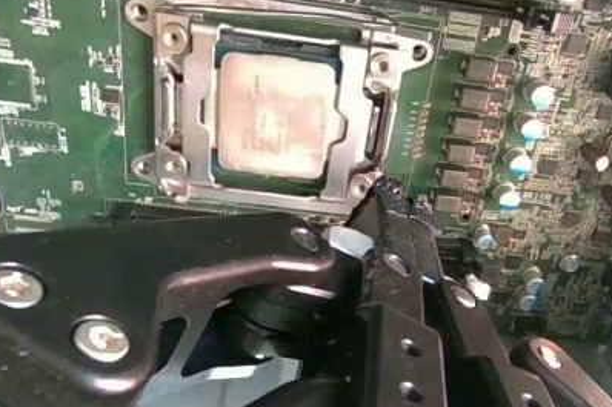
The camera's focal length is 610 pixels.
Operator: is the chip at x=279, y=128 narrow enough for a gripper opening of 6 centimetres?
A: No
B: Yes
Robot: B: Yes
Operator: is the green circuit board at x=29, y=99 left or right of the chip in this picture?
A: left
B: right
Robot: A: left
